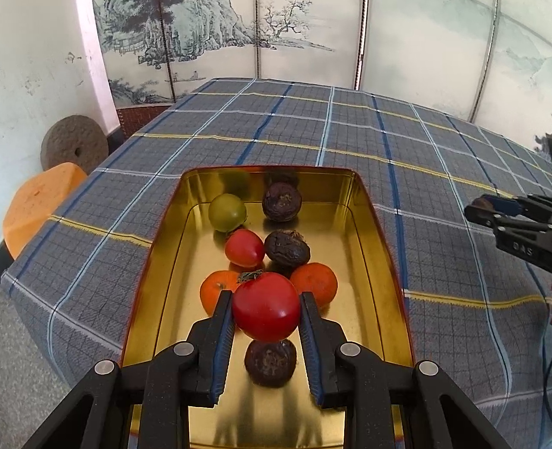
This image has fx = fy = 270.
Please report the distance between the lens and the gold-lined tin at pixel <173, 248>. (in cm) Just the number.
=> 22.9
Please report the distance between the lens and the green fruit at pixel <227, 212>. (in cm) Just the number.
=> 24.2
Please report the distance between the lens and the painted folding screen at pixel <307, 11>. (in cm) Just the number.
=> 77.7
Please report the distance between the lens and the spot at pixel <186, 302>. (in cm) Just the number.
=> 20.8
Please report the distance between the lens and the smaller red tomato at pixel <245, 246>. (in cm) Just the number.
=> 21.8
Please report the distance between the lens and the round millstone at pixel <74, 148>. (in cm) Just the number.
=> 115.3
